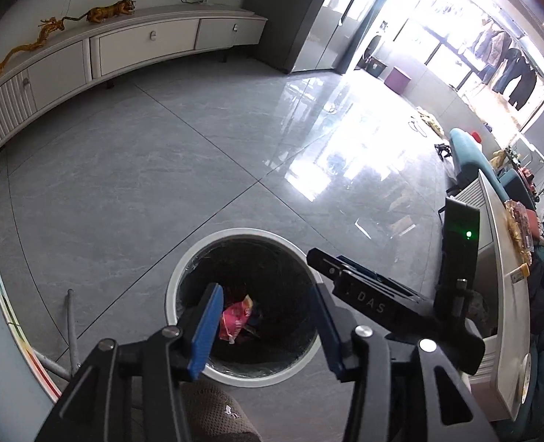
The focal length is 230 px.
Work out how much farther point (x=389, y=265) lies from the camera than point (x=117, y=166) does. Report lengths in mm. 177 mm
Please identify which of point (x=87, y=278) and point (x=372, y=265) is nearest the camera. point (x=87, y=278)
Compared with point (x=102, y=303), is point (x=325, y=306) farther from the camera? no
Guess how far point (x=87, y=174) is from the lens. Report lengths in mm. 579 mm
